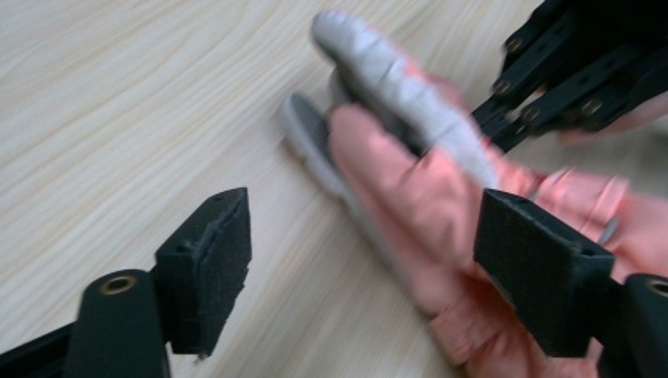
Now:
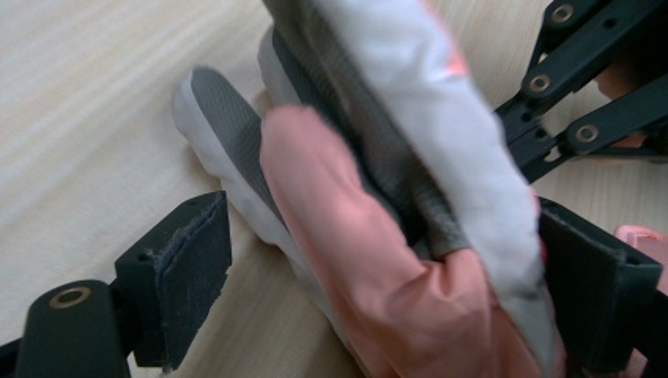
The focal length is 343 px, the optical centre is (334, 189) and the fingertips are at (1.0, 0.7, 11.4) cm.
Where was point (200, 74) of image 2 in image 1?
[297, 94]
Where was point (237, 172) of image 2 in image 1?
[316, 153]
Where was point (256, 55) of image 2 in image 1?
[326, 85]
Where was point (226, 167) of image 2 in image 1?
[309, 149]
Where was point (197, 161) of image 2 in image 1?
[291, 148]
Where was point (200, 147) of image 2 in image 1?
[295, 138]
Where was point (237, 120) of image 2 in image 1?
[315, 120]
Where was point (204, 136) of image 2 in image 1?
[296, 131]
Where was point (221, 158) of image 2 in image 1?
[306, 143]
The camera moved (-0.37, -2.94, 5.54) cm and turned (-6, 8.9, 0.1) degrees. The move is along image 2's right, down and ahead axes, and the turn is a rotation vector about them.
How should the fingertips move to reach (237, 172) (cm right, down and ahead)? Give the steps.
Same point in image 1: (316, 153)
Lens distortion: small
With the camera's turn undone = (316, 153) rotated by (6, -8.9, -0.1) degrees = (261, 115)
Disparity in y = 115 - 172 = -57 px
Pixels from centre = 115 - 189 = -74 px
Depth = (focal length × move down - pixels from centre × move ahead) / disparity = (343 × (-2.94) - (-74) × 5.54) / (-57) = (-1008.42 - (-409.96)) / (-57) = -598.46 / (-57) = 10.5 cm
Right of the camera = (x - centre x) × depth / focal length = (237 - 334) × 10.5 / 343 = -3.0 cm
Down from the camera = (y - centre y) × depth / focal length = (172 - 189) × 10.5 / 343 = -0.5 cm
From the fingertips = (right, down, depth) - fingertips = (-3.0, -0.5, 10.5) - (1.0, 0.7, 11.4) = (-4.0, -1.2, -0.9) cm
Between the fingers? maybe
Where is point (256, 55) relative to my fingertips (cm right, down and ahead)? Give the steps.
Same point in image 1: (326, 85)
Lens distortion: small, but the parallax is too slight for a reliable depth
Estimated depth ≈ 16.1 cm
Right of the camera = (x - centre x) × depth / focal length = (256 - 334) × 16.1 / 343 = -3.7 cm
Down from the camera = (y - centre y) × depth / focal length = (55 - 189) × 16.1 / 343 = -6.3 cm
From the fingertips = (right, down, depth) - fingertips = (-3.7, -6.3, 16.1) - (1.0, 0.7, 11.4) = (-4.7, -7.0, 4.7) cm
Between the fingers? no
